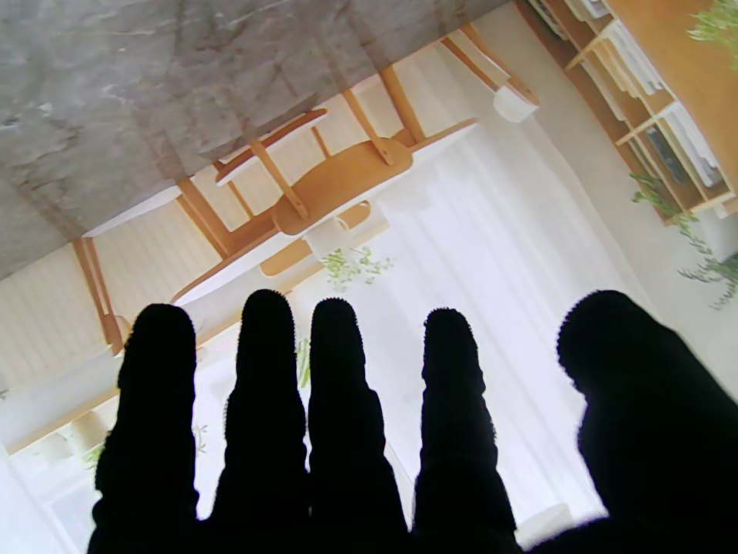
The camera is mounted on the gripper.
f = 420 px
Input: Depth to pixel (88, 408), please. (in centimetres)
Output: 46 cm
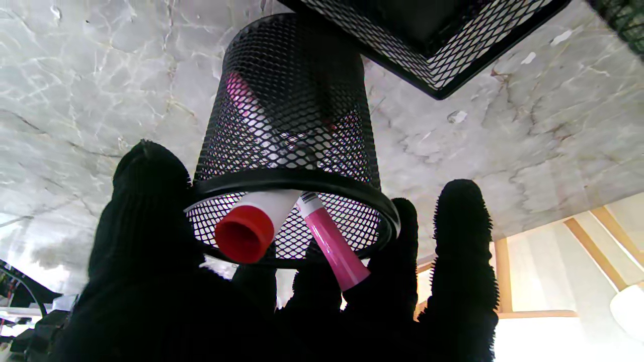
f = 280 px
Input: Depth to pixel (539, 337), please. (in centimetres)
Output: 31 cm
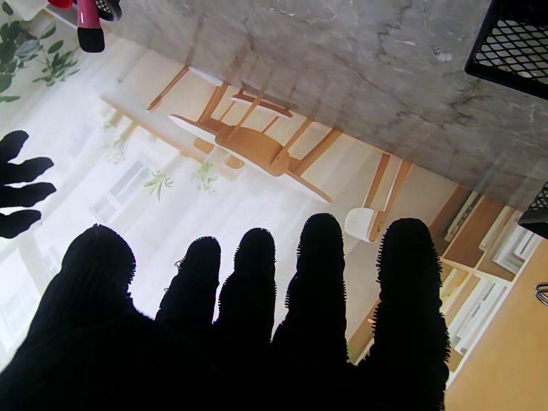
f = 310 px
Input: Depth to pixel (184, 29), please. (in centimetres)
Output: 48 cm
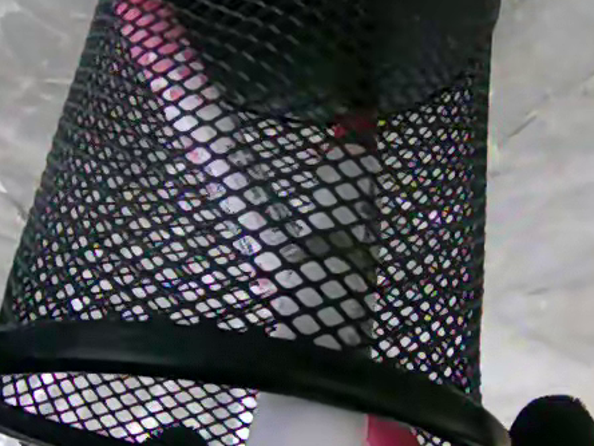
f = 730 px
Input: Depth to pixel (491, 162), please. (in centimetres)
Output: 21 cm
